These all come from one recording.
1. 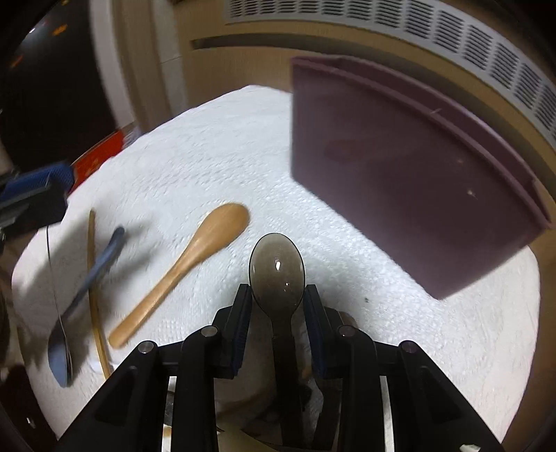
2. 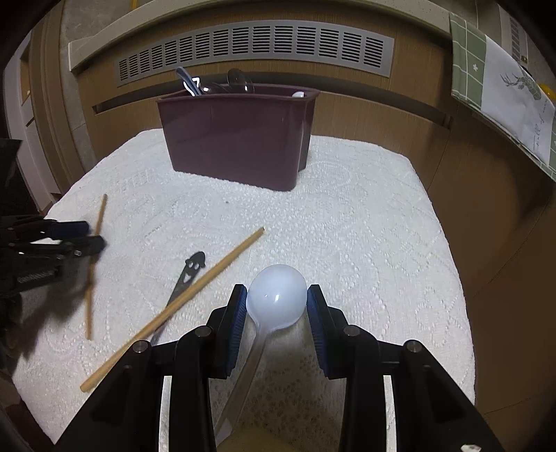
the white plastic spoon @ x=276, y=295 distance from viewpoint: 4.6 in.
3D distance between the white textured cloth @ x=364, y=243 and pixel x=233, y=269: 4.6 in.
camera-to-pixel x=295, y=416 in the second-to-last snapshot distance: 3.2 in.
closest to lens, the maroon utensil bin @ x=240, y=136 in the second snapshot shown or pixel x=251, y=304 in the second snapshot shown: Pixel x=251, y=304 in the second snapshot shown.
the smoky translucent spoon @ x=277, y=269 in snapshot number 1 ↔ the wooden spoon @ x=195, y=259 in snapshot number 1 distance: 2.3 in.
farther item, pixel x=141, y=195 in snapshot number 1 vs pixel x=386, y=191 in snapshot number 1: Pixel x=141, y=195 in snapshot number 1.
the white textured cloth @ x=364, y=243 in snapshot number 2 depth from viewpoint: 7.2 in.
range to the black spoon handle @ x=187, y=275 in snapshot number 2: 6.2 in.
